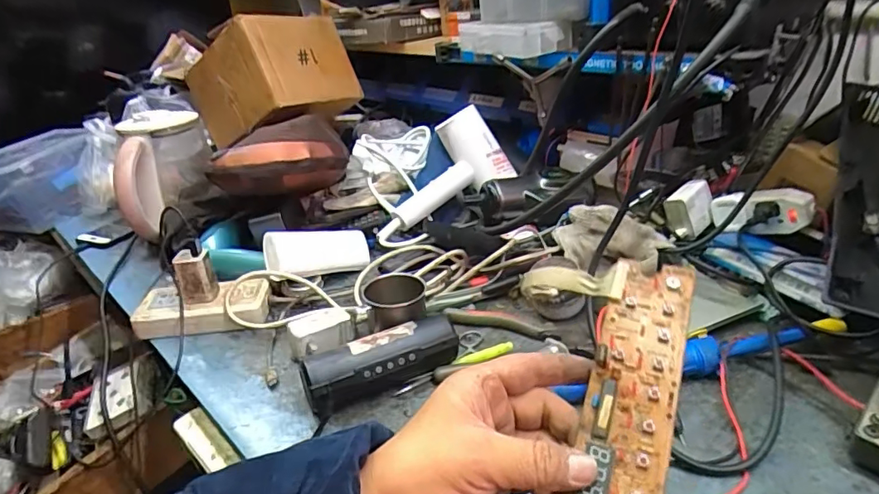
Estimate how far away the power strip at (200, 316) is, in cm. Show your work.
Edge pixels: (130, 318), (269, 305)
True span ≈ 16.9 cm
Span in the image = √((269 - 130)² + (318 - 305)²) = 140 px
Focal length ≈ 530 px
Distance = focal length · true span / span in the image = 530 · 16.9 / 140 = 64.0 cm
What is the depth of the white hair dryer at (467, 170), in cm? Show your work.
Edge pixels: (377, 239), (506, 155)
True span ≈ 22.3 cm
Span in the image = √((506 - 377)² + (239 - 155)²) = 154 px
Distance = focal length · true span / span in the image = 530 · 22.3 / 154 = 76.7 cm
